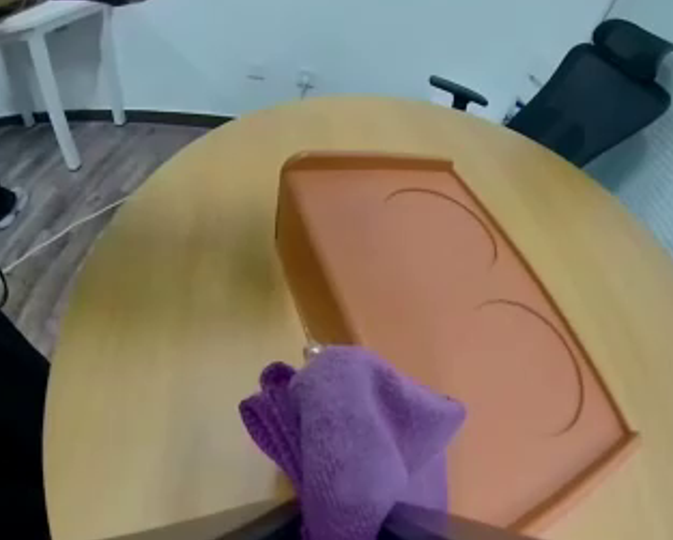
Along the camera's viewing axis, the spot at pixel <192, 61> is 162.8cm out.
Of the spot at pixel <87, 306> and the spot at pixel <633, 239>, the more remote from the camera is the spot at pixel <633, 239>.
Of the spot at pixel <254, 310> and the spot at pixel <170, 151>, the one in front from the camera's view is the spot at pixel <254, 310>.
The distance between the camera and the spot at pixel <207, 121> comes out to 187.1cm.
